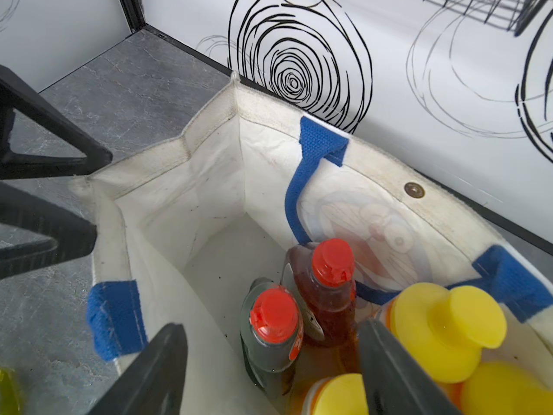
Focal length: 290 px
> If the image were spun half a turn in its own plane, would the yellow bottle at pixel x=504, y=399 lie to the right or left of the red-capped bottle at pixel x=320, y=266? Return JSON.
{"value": "left"}
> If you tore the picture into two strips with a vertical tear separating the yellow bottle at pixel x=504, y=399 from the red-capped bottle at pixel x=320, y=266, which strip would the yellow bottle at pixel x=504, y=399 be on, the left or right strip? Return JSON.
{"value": "right"}
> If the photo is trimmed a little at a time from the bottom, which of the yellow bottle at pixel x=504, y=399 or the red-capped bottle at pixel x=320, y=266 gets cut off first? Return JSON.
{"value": "the yellow bottle"}
